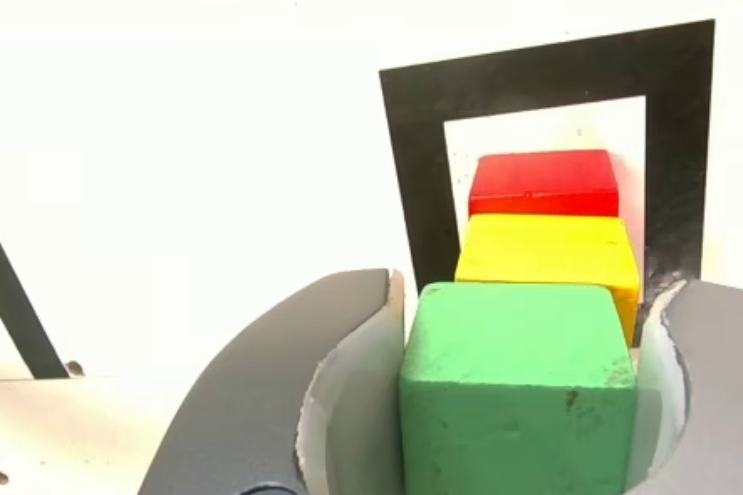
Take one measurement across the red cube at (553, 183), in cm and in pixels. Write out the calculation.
True size ≈ 4.1 cm
Edge pixels: (472, 183), (618, 183)
Apparent size = 618 − 472 = 146 px
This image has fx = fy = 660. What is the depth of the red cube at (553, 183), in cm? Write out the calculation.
Distance = focal length × true size ÷ apparent size = 660 × 4.1 ÷ 146 = 18.5 cm
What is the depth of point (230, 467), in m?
0.077
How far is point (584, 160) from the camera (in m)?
0.195
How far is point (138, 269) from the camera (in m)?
0.262
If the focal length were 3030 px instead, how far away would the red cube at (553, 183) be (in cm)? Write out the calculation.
Distance = focal length × true size ÷ apparent size = 3030 × 4.1 ÷ 146 = 85.1 cm
